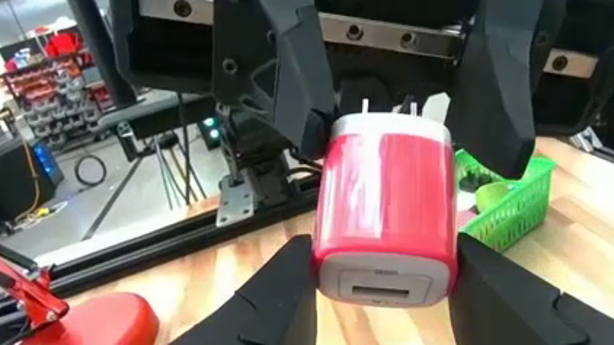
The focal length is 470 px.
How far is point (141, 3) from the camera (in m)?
0.158
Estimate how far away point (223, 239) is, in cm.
60.4
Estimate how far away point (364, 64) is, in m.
0.181
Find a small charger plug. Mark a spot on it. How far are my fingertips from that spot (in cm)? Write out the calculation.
Where the fingertips would meet: at (386, 251), depth ≈ 11.0 cm
Small charger plug: at (381, 217), depth ≈ 8.9 cm
Ahead = object depth - fingertip depth = 8.9 - 11.0 = -2.1 cm
Right of the fingertips ≈ -0.3 cm
Down from the fingertips ≈ -1.0 cm
Total distance = √(ahead² + right² + down²) = √((-2.1)² + (-0.3)² + (-1.0)²) = 2.3 cm
